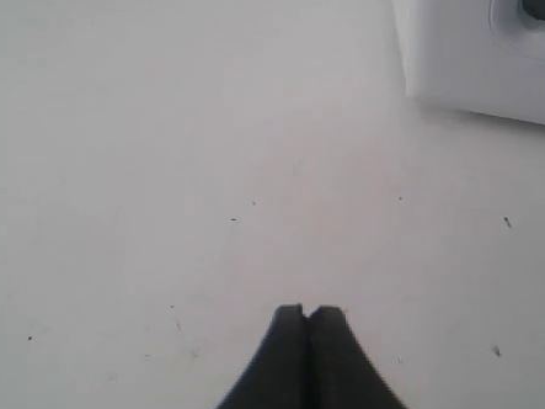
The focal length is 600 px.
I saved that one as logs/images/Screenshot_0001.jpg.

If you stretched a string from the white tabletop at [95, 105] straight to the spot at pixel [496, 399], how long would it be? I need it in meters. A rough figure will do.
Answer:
0.31
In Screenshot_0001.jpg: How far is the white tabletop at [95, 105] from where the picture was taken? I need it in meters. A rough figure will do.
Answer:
0.42
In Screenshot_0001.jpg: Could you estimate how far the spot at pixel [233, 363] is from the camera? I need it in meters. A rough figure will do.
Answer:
0.25
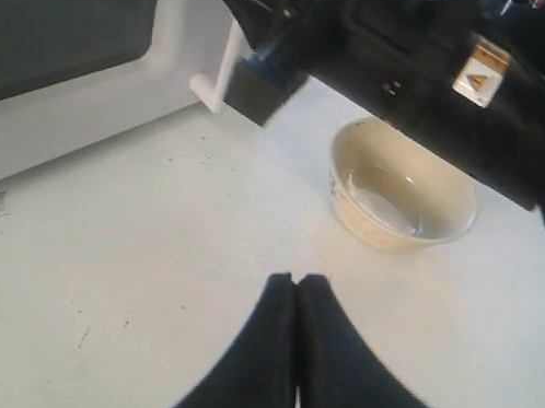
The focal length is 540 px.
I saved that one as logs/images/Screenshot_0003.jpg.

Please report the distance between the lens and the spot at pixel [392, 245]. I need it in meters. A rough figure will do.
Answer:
0.40
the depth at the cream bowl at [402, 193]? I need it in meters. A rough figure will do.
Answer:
0.45
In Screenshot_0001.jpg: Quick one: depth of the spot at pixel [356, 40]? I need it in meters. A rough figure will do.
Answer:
0.45
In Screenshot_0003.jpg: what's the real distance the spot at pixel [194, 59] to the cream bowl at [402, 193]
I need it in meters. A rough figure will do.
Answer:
0.20
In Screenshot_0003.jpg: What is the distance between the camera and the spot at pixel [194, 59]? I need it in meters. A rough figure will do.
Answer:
0.40
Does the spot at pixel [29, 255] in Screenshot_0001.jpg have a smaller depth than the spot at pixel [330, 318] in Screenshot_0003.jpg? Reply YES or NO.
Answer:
NO
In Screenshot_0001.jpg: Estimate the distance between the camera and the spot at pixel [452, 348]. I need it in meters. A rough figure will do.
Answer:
0.25
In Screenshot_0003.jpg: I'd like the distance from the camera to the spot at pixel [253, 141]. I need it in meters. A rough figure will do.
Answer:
0.47
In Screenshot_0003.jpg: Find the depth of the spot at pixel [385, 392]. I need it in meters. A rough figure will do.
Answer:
0.07
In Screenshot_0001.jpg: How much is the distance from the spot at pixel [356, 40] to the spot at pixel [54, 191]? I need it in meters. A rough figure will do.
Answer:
0.24
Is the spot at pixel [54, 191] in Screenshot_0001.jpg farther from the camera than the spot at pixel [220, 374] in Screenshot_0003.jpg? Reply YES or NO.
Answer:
YES
